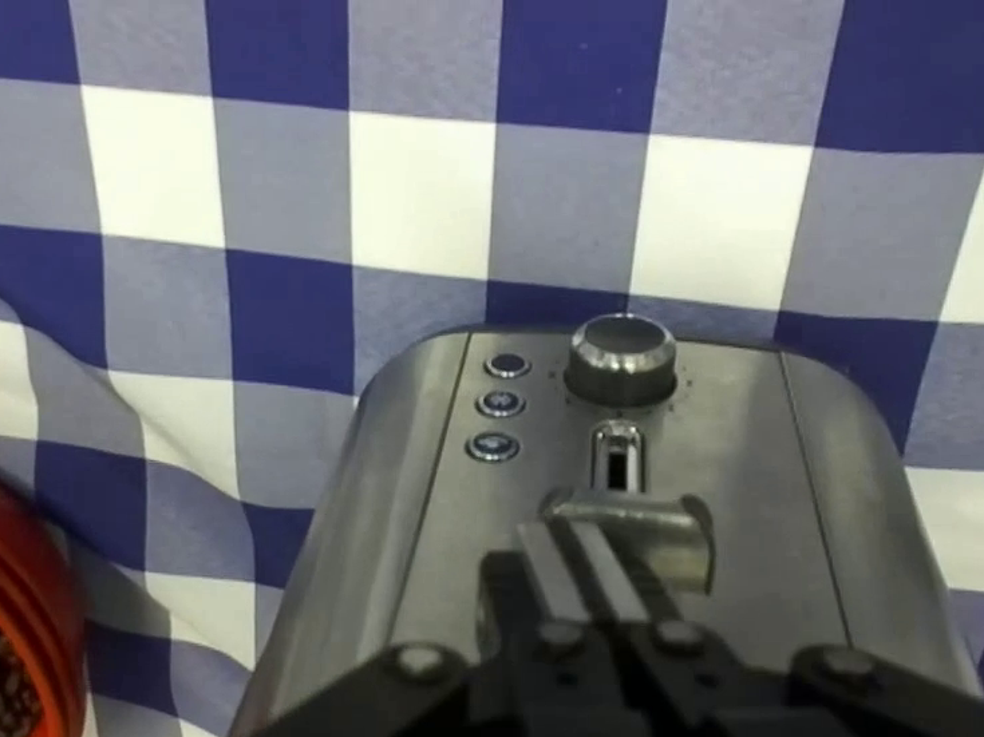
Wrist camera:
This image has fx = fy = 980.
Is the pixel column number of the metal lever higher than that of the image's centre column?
Yes
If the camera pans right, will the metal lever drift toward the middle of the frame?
Yes
